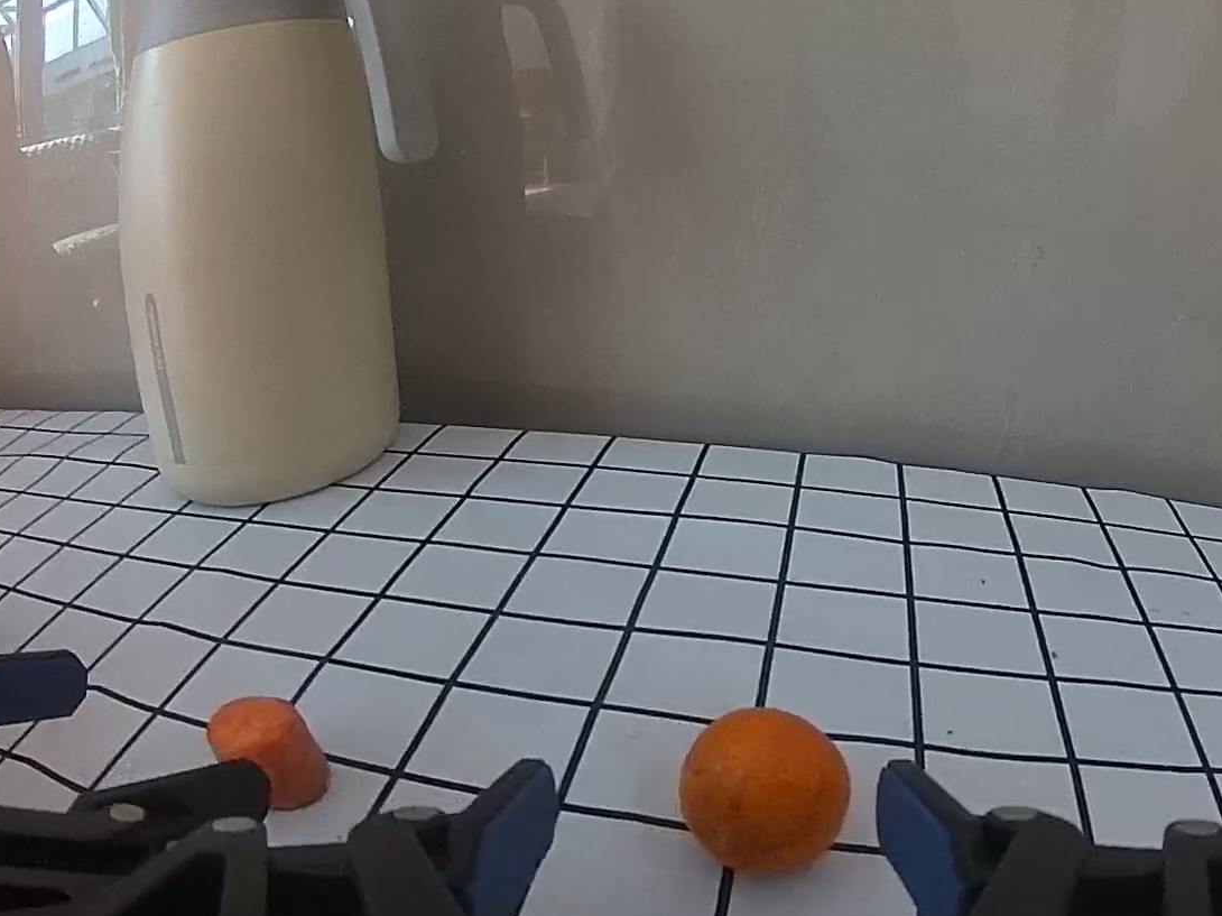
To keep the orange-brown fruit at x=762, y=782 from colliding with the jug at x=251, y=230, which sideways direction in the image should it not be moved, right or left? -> left
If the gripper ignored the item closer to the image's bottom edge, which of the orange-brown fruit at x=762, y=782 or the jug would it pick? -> the jug
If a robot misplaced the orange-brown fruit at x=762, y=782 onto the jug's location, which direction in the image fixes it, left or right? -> right
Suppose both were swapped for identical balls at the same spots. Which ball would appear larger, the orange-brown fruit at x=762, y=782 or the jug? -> the orange-brown fruit
